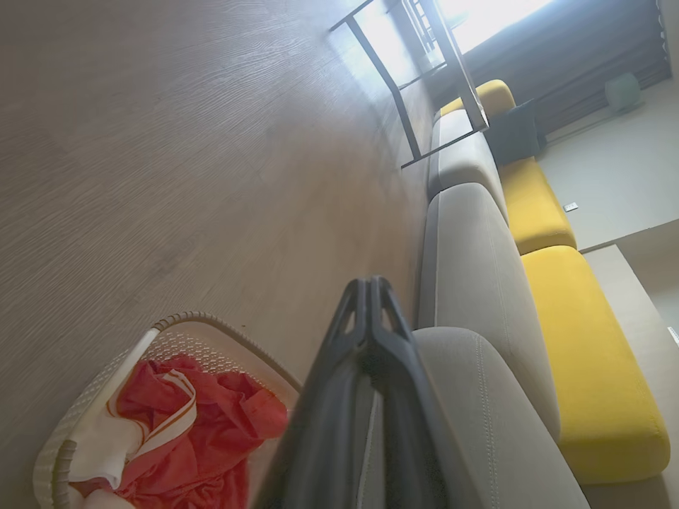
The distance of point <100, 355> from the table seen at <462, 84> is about 57.3 inches.
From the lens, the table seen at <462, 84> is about 53.1 inches away.
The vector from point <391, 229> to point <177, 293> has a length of 33.6 inches.
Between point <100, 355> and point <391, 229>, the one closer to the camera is point <100, 355>.
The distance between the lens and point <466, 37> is 113.3 inches.
